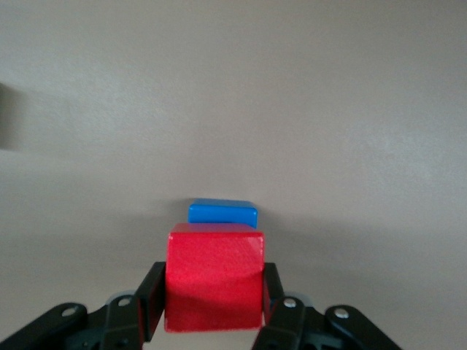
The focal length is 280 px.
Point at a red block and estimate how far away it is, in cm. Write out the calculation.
Location: (214, 278)
Opposite edges: (165, 277), (263, 279)
Span in pixels = sqrt((263 - 165)^2 + (279 - 277)^2) = 98 px
Physical span: about 4.9 cm
Depth = focal length * physical span / span in pixels = 280 * 4.9 / 98 = 14.0 cm
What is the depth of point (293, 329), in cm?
9.6
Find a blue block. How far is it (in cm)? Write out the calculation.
Location: (223, 212)
Opposite edges: (188, 209), (257, 215)
Span in pixels = sqrt((257 - 188)^2 + (215 - 209)^2) = 69 px
Physical span: about 5.0 cm
Depth = focal length * physical span / span in pixels = 280 * 5.0 / 69 = 20.3 cm
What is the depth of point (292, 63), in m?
0.25
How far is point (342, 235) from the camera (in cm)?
25.5
